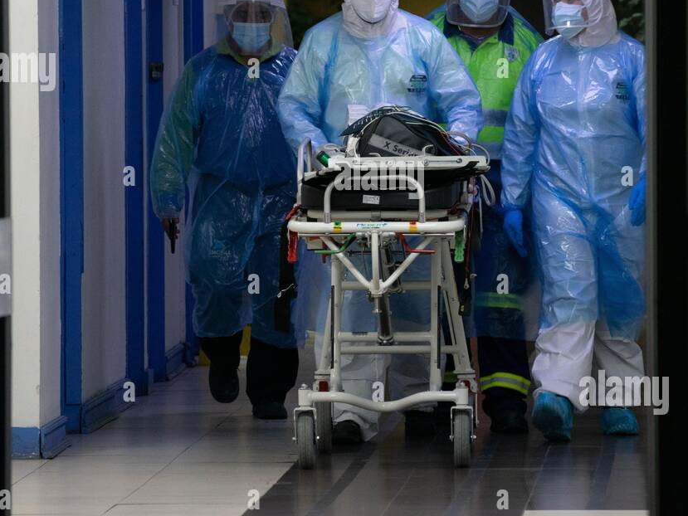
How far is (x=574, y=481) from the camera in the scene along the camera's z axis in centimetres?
460

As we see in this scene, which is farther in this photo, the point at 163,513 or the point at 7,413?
the point at 163,513

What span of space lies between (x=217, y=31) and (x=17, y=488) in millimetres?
3114

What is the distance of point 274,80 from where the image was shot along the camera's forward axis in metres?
5.63

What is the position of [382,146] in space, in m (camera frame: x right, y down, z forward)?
(0.12, -0.34, 4.78)

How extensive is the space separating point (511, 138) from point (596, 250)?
477 millimetres

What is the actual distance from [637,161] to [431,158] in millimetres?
925

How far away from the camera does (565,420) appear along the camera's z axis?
5107 millimetres

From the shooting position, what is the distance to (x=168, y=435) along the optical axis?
544 centimetres

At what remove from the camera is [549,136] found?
17.1 feet

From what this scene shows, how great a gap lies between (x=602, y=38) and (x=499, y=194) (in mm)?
641

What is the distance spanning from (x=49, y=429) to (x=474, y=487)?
1.41m

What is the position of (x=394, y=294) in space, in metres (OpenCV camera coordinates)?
(0.17, 0.12, 5.33)

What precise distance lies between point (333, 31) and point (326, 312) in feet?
3.10

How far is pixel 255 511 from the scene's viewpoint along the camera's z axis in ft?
14.1

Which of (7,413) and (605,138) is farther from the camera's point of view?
(605,138)

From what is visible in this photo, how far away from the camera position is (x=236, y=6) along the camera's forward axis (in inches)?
220

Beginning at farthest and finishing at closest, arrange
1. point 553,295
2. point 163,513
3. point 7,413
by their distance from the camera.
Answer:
point 553,295 → point 163,513 → point 7,413

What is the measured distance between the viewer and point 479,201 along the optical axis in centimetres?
499

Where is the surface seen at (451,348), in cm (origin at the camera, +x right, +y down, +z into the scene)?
(34, 29, 494)

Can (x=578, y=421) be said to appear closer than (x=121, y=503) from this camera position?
No

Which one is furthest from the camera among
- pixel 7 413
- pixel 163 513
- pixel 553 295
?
pixel 553 295

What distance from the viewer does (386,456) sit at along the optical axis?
5.05 m
